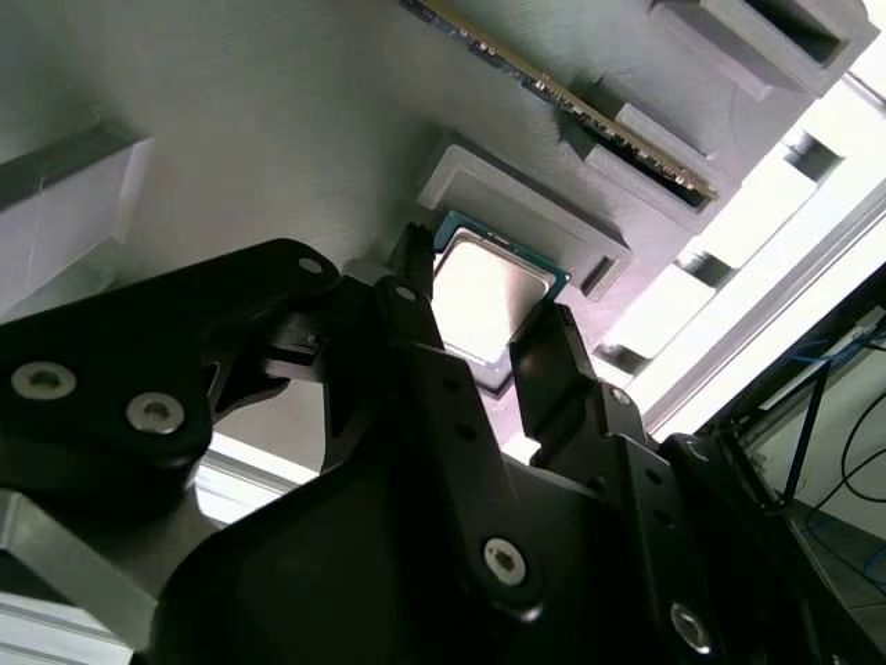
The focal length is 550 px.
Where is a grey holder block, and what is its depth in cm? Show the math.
Pixel: (468, 180)
Edge pixels: (430, 165), (622, 271)
Size in the image = √((622 - 430)² + (271 - 165)²) = 219 px
Actual size ≈ 5.9 cm
Depth = focal length · actual size / size in the image = 550 · 5.9 / 219 = 14.8 cm
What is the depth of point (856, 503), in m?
1.285
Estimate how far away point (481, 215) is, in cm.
14.3
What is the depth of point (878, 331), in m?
0.877
